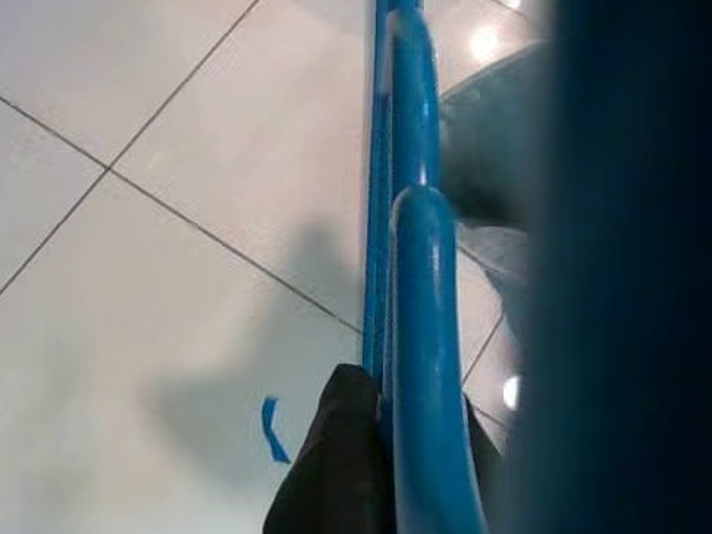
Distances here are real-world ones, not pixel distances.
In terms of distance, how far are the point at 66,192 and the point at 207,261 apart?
21.0 cm

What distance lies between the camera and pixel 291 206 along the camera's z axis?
81.0 centimetres

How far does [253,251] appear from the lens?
0.800m

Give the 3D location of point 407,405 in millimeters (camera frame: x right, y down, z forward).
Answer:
(5, 14, 61)

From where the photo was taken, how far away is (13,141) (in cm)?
81.2

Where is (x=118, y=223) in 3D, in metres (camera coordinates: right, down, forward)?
(-0.316, -0.057, 0.790)

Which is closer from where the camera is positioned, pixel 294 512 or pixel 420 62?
pixel 294 512

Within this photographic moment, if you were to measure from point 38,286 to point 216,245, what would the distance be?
236mm

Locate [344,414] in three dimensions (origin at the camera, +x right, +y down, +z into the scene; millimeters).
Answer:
(-1, 19, 74)

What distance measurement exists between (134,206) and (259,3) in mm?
351

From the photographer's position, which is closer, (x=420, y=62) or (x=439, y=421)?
(x=439, y=421)

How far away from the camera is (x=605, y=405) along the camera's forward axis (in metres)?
0.089

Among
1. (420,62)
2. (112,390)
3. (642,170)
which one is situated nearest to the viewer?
(420,62)

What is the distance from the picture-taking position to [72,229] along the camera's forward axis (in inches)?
30.90

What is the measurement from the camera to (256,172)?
32.13 inches

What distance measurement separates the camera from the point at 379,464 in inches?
2.63

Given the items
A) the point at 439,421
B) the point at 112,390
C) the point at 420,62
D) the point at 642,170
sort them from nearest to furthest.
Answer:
the point at 439,421 < the point at 420,62 < the point at 642,170 < the point at 112,390

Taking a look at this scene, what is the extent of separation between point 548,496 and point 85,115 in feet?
2.878

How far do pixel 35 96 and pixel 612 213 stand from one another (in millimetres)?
895

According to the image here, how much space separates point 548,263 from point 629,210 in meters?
0.019

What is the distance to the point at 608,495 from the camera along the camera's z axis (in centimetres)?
7.9

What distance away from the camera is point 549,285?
0.396 feet
